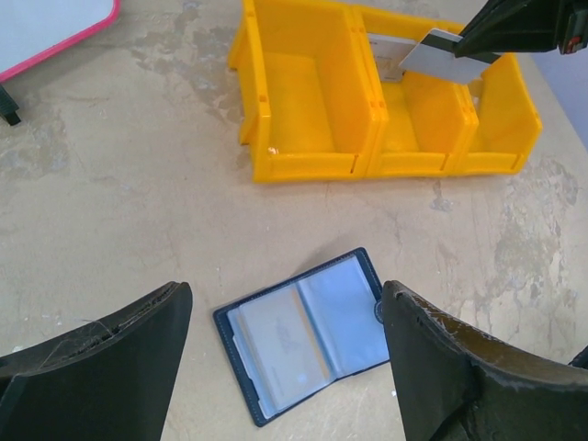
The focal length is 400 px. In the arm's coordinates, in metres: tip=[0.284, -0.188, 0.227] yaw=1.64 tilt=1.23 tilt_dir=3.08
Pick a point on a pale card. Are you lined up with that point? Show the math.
Pale card: pixel (282, 342)
Where the gripper would land if lowered vertically: (202, 340)
Gap right in the picture ~ 0.068 m
Gap up in the picture ~ 0.001 m
Picture right, in the arm's axes = (cos(yaw), sin(yaw)) = (cos(1.64), sin(1.64)) = (-0.069, 0.998)
Picture up, in the arm's axes = (-sin(yaw), cos(yaw)) = (-0.998, -0.069)
Move = gap right * picture right + gap up * picture up = 0.068 * (-0.069, 0.998) + 0.001 * (-0.998, -0.069) = (-0.006, 0.068) m
Goal = tip + move = (0.284, -0.188) + (-0.006, 0.068) = (0.278, -0.120) m
Length of the move = sqrt((-0.006)**2 + 0.068**2) = 0.068 m
Lined up (within 0.02 m)? 0.068 >= 0.02, so no
